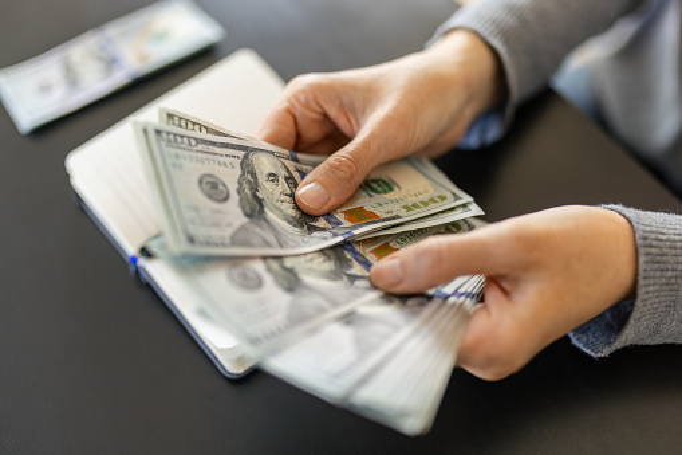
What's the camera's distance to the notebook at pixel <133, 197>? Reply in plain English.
That's 0.395 m.

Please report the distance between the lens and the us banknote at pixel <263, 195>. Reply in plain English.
About 0.348 m.

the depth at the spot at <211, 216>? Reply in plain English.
Looks like 0.311 m.

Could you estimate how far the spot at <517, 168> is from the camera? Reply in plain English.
That's 0.432 m.

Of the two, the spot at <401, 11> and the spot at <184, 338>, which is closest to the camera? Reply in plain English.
The spot at <184, 338> is in front.

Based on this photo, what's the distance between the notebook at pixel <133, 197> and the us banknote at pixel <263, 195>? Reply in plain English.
Straight line: 0.088 m.

